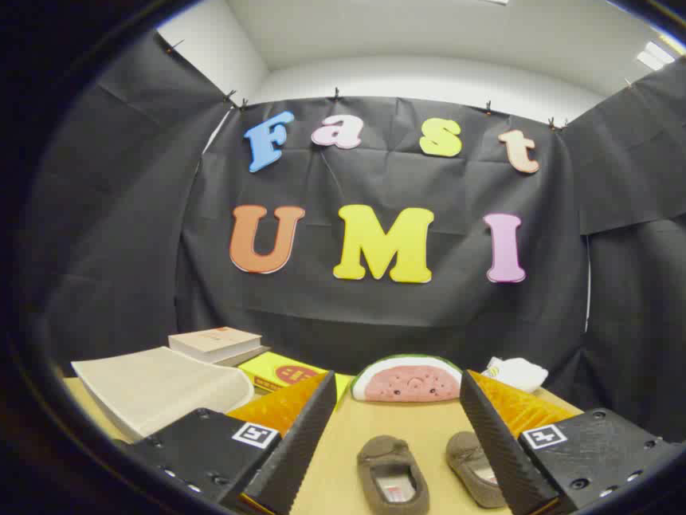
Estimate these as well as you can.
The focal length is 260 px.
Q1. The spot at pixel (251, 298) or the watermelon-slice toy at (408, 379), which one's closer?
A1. the watermelon-slice toy at (408, 379)

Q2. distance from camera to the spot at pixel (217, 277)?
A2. 101.8 cm

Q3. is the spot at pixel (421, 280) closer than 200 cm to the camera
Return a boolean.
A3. true

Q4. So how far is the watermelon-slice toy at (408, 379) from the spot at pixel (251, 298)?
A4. 70.1 cm

